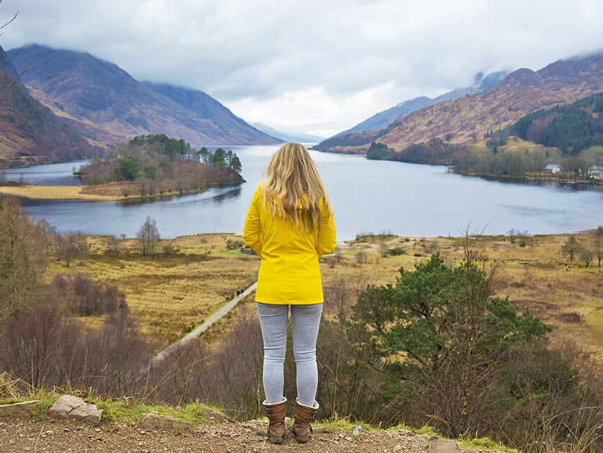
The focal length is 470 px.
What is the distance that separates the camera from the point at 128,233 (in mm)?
55861

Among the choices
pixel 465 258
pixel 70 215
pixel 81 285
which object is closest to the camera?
pixel 465 258

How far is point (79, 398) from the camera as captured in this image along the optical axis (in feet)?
11.2

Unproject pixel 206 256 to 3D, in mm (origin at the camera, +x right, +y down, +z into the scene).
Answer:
(-9042, 2870, 45111)

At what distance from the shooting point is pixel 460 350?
3.88m

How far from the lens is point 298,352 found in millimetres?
3156

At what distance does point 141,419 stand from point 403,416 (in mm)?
4603

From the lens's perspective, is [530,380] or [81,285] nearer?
[530,380]

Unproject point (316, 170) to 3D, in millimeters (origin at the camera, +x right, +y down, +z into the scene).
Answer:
(96, -363, 3053)

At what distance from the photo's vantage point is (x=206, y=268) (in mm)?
40746

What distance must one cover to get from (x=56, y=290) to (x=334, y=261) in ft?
81.4

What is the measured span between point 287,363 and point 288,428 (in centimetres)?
722

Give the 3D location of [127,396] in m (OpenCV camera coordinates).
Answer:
(-1.40, 1.36, 3.81)

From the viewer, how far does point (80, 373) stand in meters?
9.19

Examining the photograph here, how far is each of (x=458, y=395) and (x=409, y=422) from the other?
1972 mm

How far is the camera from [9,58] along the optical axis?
4.76m

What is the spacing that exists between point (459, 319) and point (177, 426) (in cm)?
229

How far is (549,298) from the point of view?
103 ft

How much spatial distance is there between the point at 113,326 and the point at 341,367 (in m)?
12.0

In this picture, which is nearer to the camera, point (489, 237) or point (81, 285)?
point (81, 285)

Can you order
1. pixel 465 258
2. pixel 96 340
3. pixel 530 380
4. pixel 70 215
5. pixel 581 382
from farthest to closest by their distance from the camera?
pixel 70 215 → pixel 96 340 → pixel 581 382 → pixel 530 380 → pixel 465 258

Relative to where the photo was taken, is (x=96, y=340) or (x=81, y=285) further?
(x=81, y=285)

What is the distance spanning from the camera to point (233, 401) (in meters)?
8.18
